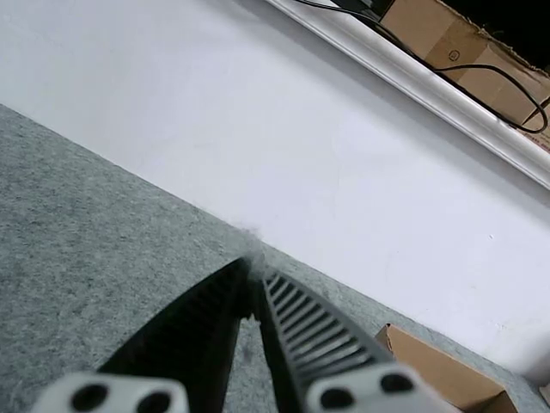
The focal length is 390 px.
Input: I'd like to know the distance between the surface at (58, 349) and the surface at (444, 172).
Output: 0.420 m
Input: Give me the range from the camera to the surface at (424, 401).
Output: 0.070 m
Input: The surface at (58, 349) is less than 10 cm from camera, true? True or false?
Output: false
